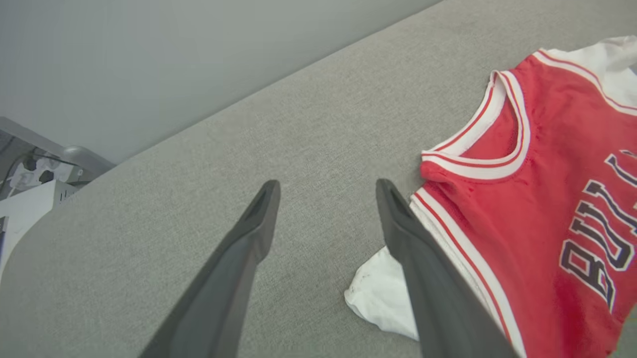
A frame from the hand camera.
| depth reading for the point at (152,301) | 220 millimetres |
| depth reading for the point at (310,220) | 236 millimetres |
| depth reading for the point at (575,79) | 258 millimetres |
| depth reading for the point at (246,182) | 261 millimetres |
